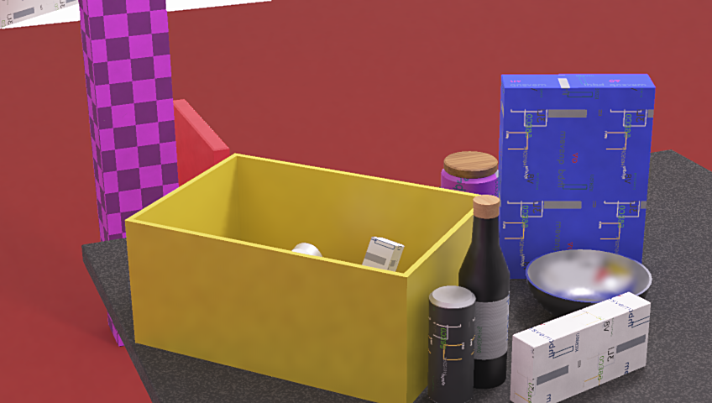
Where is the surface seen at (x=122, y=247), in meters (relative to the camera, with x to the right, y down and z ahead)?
(-0.347, 0.068, 1.954)

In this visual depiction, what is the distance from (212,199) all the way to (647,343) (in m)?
0.604

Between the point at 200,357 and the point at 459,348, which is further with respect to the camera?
the point at 200,357

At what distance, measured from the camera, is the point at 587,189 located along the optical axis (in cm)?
178.5

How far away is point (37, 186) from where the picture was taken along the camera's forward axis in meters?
4.130

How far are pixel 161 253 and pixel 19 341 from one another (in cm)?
170.8

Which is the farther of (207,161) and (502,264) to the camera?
(207,161)

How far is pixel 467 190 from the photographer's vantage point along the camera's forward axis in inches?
75.10

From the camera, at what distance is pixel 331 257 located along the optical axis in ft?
5.938

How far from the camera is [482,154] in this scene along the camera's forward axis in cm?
195.8

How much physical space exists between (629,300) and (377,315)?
0.317m

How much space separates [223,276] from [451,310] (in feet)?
0.937

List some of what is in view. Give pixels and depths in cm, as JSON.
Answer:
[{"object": "bottle", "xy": [488, 292], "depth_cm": 151.5}, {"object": "box", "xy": [579, 350], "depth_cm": 152.7}]

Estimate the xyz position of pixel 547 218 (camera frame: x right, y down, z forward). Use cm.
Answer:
(26.3, 2.4, 180.3)

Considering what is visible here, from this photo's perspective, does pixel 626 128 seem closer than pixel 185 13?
Yes

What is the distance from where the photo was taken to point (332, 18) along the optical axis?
6.016 m

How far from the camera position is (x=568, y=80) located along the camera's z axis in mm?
1760

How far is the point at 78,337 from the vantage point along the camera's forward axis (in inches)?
126.13
